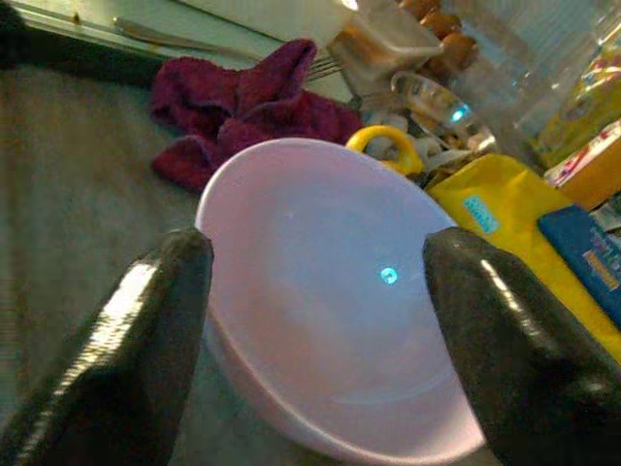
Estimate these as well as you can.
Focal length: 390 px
From the lens, the surface at (412,120) is about 0.37 m away.
The z-distance from the camera to the surface at (48,186) is 0.19 m.
Going straight from the surface at (423,103) to the surface at (142,185) covers 0.32 m.
Seen from the camera, of the surface at (321,233) and the surface at (423,103) the further one is the surface at (423,103).
The depth of the surface at (540,218) exceeds that of the surface at (142,185) by 0.04 m.
The surface at (260,235) sits 0.18 m from the camera.
